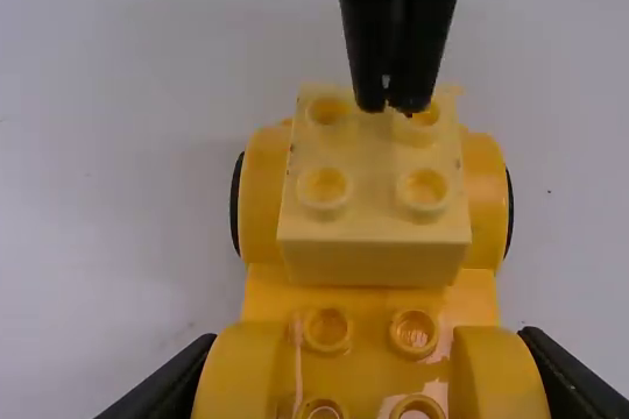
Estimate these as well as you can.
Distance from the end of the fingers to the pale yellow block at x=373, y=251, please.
Looks like 27 mm.
